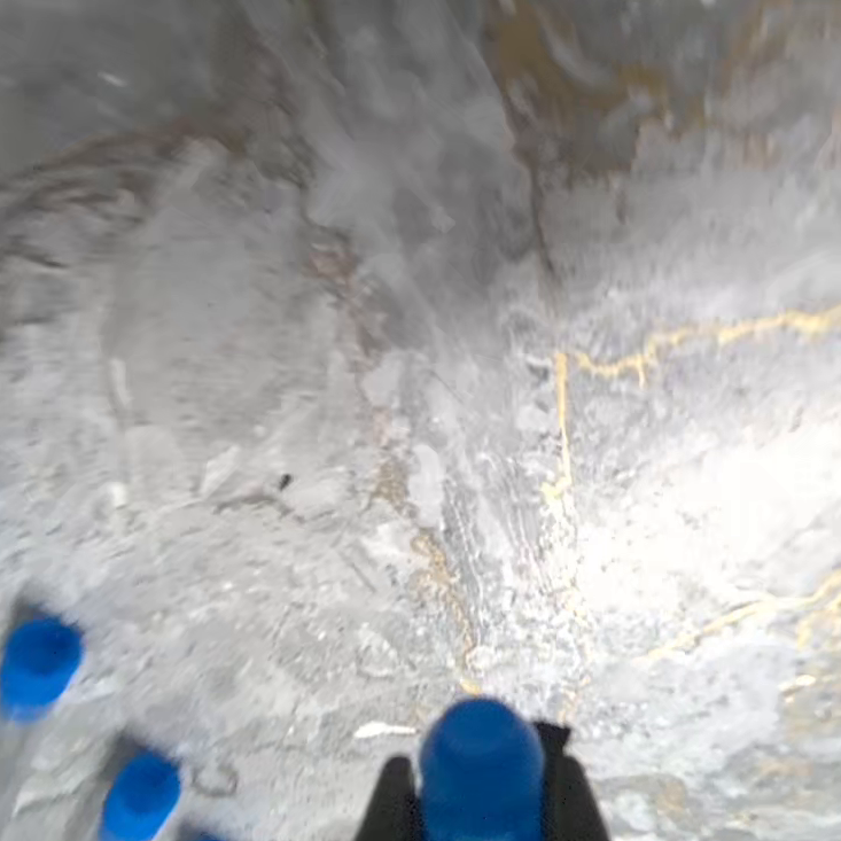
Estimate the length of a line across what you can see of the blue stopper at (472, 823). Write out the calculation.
True span ≈ 1.2 cm
Endpoints: (423, 823), (539, 823)
Span in the image = 539 - 423 = 116 px
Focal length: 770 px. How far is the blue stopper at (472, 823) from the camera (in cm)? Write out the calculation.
Distance = focal length · true span / span in the image = 770 · 1.2 / 116 = 8.0 cm
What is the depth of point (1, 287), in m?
0.161
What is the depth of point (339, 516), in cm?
16.5
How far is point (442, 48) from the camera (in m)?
0.130
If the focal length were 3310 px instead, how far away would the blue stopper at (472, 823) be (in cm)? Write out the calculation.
Distance = focal length · true span / span in the image = 3310 · 1.2 / 116 = 34.2 cm
